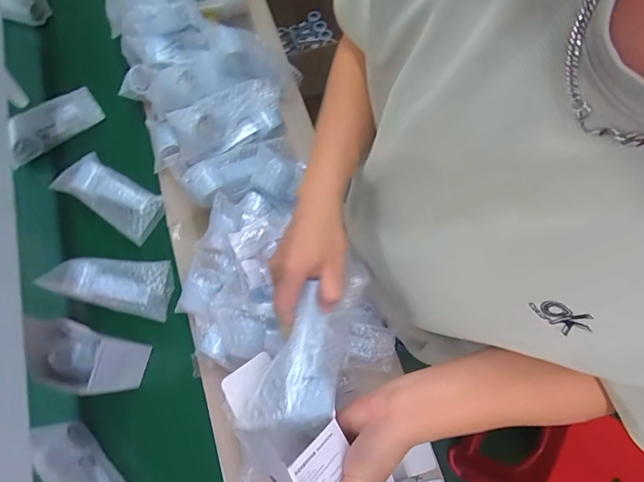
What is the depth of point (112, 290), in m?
0.593
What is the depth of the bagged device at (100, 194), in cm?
68.2
